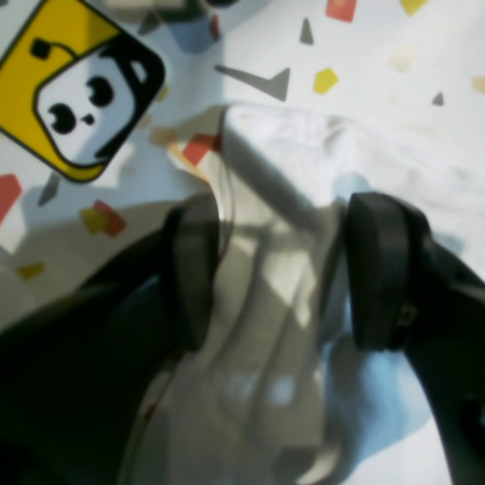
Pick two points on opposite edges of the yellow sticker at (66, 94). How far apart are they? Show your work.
Physical size: about 4.8 cm
Opposite edges: (28, 149), (115, 25)
Size in pixels = sqrt((115 - 28)^2 + (149 - 25)^2) = 151 px
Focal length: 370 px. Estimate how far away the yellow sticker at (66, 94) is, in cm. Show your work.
Depth = focal length * physical size / size in pixels = 370 * 4.8 / 151 = 11.8 cm
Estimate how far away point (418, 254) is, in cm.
8.4
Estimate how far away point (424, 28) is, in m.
0.116
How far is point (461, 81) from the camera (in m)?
0.118
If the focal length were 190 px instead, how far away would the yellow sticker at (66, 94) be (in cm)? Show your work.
Depth = focal length * physical size / size in pixels = 190 * 4.8 / 151 = 6.0 cm
